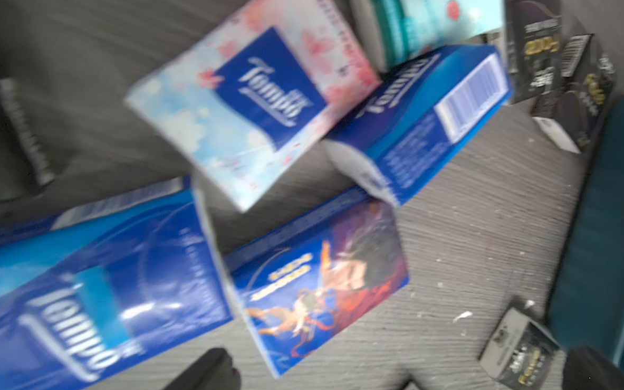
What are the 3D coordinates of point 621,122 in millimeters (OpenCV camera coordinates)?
(233, -50, 220)

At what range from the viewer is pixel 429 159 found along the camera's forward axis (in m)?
0.134

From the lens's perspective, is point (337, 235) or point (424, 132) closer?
point (424, 132)

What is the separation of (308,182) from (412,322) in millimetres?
114

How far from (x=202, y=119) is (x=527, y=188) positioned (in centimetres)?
21.9

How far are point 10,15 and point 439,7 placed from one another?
0.483 ft

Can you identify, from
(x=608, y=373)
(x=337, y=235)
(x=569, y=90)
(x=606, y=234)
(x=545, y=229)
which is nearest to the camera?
(x=608, y=373)

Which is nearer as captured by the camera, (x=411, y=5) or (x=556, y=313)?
(x=411, y=5)

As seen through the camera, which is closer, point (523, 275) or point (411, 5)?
point (411, 5)

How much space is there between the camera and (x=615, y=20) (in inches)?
8.75

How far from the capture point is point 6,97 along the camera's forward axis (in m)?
0.124

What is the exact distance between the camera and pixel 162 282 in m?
0.136

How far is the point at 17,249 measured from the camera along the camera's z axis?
0.123m

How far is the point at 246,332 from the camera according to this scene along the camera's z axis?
18.4cm

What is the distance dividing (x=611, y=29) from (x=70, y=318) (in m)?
0.352

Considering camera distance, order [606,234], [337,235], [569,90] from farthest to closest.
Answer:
[606,234], [569,90], [337,235]

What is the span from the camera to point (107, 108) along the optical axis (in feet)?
0.470

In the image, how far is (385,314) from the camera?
21.2cm

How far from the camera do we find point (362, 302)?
0.551 feet

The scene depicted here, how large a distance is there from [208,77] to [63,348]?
3.52 inches

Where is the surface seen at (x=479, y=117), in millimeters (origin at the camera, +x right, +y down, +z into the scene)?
(71, -31, 137)

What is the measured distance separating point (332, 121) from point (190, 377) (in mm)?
91

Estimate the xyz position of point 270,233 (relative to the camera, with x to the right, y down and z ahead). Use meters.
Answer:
(-0.016, 0.016, 0.169)
